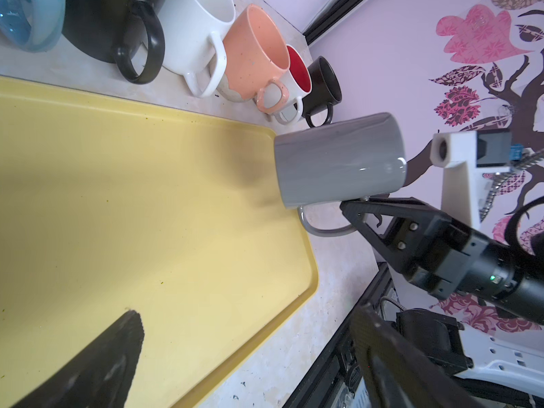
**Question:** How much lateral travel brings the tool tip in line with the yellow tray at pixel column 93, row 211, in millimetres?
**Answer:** Roughly 126 mm left for the yellow tray at pixel column 93, row 211.

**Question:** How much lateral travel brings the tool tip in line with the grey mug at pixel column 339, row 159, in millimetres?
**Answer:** Roughly 90 mm right for the grey mug at pixel column 339, row 159.

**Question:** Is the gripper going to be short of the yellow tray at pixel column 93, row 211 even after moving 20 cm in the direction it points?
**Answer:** no

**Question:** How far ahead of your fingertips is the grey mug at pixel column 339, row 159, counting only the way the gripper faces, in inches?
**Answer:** 5.6 in.

